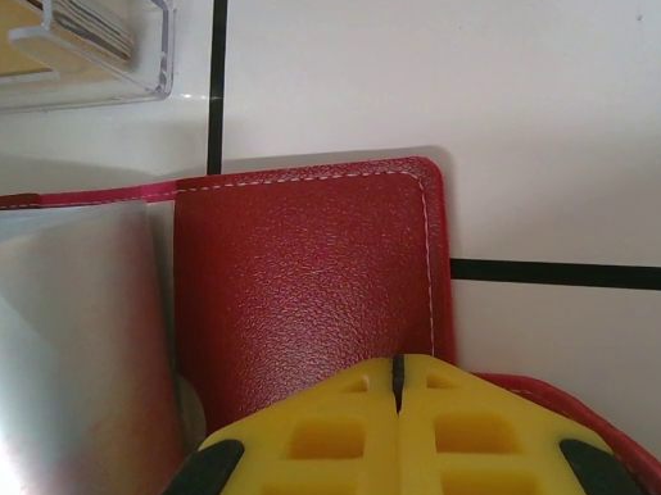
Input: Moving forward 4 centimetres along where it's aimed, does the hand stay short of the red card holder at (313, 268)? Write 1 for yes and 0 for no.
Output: 0
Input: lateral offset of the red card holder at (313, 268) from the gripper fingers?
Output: 1.7 centimetres to the left
